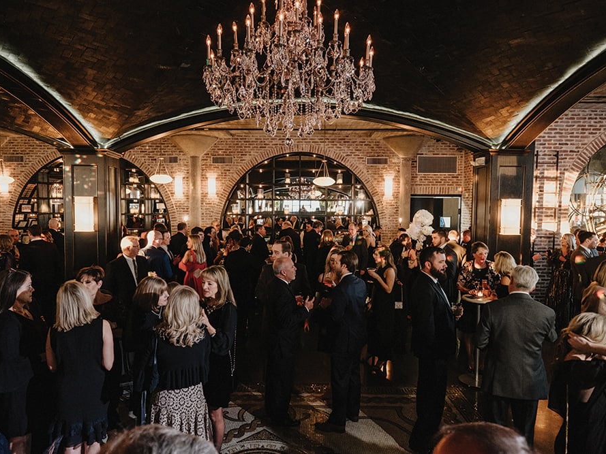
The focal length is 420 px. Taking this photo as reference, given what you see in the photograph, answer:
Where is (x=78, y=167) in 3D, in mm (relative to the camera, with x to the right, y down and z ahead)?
(-3970, -1050, 7345)

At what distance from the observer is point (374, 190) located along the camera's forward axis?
39.9 ft

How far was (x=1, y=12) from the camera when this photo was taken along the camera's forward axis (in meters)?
4.16

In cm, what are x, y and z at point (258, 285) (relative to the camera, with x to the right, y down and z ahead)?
(-53, 69, 497)

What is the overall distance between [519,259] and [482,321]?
4911mm

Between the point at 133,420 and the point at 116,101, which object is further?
the point at 116,101

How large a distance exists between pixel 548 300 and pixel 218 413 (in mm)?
6161

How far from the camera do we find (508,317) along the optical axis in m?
3.06

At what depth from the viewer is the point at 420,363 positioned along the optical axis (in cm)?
348

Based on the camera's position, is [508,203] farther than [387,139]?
No

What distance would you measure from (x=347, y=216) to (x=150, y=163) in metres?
5.97

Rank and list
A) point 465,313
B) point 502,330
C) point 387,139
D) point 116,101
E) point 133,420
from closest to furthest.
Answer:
1. point 502,330
2. point 133,420
3. point 465,313
4. point 116,101
5. point 387,139

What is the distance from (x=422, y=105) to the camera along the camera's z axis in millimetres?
7078

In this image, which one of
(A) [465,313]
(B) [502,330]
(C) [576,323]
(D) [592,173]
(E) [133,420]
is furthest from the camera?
(D) [592,173]

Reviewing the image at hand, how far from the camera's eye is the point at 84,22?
449 cm

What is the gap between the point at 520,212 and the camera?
738cm

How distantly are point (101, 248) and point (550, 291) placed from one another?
7.77 metres

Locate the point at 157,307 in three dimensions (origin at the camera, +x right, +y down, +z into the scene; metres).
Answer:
(-1.16, 0.65, 3.34)

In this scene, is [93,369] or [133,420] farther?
[133,420]

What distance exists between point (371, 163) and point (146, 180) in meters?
6.67

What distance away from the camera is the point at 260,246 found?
7470 mm

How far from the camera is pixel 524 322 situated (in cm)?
303

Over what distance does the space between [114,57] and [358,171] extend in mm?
7960
